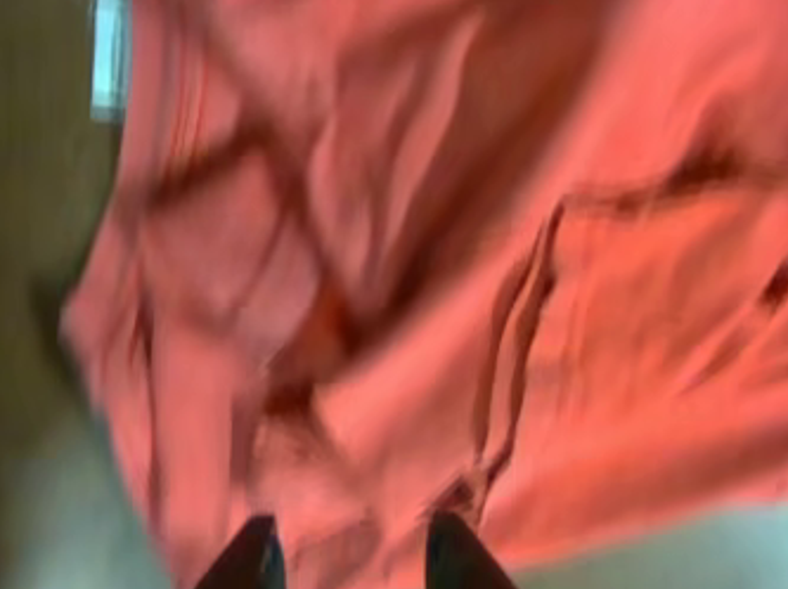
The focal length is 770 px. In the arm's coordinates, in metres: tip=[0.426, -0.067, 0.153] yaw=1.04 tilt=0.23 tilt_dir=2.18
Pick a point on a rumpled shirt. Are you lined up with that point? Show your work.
Rumpled shirt: pixel (668, 206)
Where the gripper would land: (312, 277)
Gap right in the picture ≈ 0.108 m
Gap up in the picture ≈ 0.021 m
Picture right, in the arm's axes = (cos(yaw), sin(yaw)) = (cos(1.04), sin(1.04)) = (0.506, 0.862)
Picture up, in the arm's axes = (-sin(yaw), cos(yaw)) = (-0.862, 0.506)
Move = gap right * picture right + gap up * picture up = 0.108 * (0.506, 0.862) + 0.021 * (-0.862, 0.506) = (0.037, 0.104) m
Goal = tip + move = (0.426, -0.067) + (0.037, 0.104) = (0.463, 0.037) m
Length of the move = sqrt(0.037^2 + 0.104^2) = 0.110 m
Lined up (within 0.02 m)? 0.110 >= 0.02, so no
